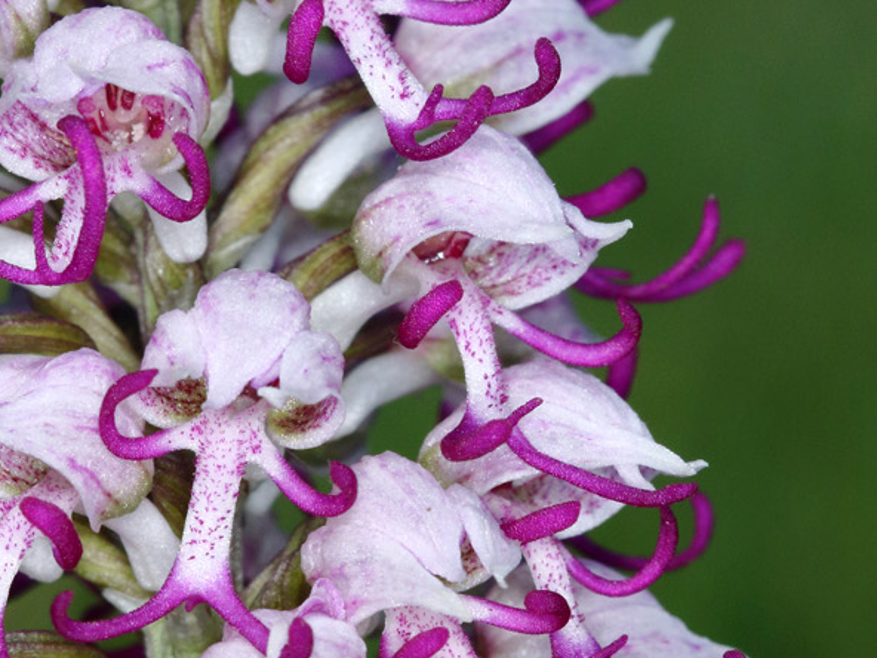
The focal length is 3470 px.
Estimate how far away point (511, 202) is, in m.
0.14
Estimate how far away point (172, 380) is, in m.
0.14
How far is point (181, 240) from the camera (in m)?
0.15
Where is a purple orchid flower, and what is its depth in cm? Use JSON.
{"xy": [228, 430], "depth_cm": 13.9}
